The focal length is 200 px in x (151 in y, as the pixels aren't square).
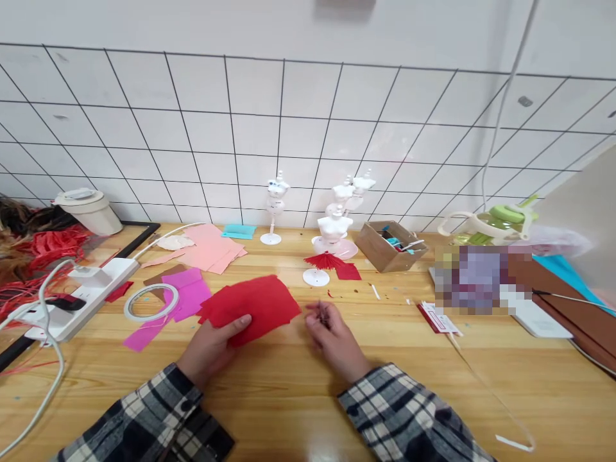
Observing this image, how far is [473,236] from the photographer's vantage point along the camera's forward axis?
0.56 metres

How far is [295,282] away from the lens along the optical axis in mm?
465

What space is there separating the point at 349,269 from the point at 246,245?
0.945ft

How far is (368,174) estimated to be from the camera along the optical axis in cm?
51.4

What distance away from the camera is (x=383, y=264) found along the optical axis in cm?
52.9

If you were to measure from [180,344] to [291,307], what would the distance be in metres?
0.22

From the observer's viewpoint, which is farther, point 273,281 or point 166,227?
point 166,227

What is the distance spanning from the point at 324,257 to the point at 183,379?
309 mm

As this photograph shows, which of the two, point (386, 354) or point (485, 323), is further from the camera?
point (485, 323)

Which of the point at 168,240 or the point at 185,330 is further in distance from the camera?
the point at 168,240

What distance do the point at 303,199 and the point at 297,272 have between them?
0.27 meters

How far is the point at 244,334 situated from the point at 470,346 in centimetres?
41.0

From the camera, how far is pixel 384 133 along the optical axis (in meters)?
0.46

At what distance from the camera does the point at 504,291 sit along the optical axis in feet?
1.92

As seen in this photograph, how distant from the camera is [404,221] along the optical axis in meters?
0.77

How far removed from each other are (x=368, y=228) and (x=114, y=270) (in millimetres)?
612

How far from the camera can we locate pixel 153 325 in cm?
31.9

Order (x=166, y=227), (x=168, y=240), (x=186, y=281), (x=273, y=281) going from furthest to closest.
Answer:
(x=166, y=227) > (x=168, y=240) > (x=186, y=281) > (x=273, y=281)

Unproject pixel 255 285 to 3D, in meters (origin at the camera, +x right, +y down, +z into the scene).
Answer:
(-0.086, 0.119, 0.317)

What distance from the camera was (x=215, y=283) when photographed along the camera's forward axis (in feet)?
1.40

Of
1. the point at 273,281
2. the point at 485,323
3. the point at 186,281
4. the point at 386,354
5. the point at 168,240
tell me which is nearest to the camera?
the point at 273,281

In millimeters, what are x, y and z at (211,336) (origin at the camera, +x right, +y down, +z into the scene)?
(-132, 193, 256)

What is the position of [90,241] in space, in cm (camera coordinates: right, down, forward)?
(-60.4, 4.0, 47.5)
